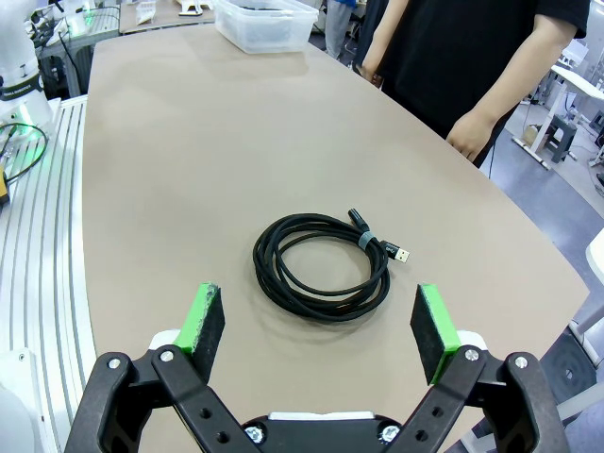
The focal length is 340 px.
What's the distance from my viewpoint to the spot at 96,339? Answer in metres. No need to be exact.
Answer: 0.26 m
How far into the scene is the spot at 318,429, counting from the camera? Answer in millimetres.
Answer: 72 mm
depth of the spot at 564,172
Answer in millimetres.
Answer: 2552 mm
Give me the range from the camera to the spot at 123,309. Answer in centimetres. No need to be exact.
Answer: 28 cm
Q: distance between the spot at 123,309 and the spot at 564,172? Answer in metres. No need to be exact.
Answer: 3.59 m
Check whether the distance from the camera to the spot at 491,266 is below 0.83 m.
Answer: Yes
